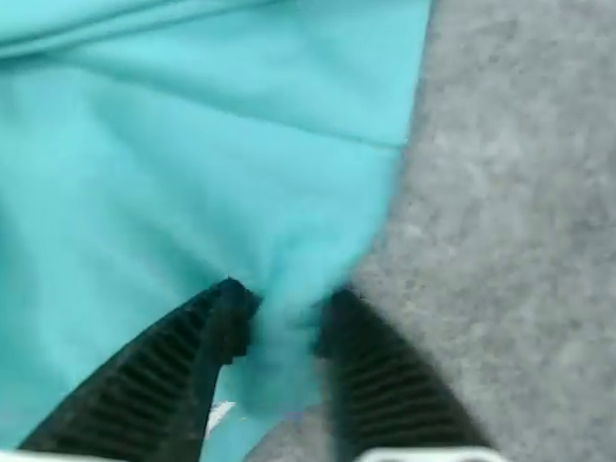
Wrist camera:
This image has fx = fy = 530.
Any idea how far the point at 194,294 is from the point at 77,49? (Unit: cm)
5.7

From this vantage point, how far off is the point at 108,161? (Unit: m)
0.108

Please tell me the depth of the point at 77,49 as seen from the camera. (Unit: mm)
99

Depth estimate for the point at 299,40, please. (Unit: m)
0.099

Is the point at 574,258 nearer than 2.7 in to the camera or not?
No.

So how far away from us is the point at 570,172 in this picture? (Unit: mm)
113

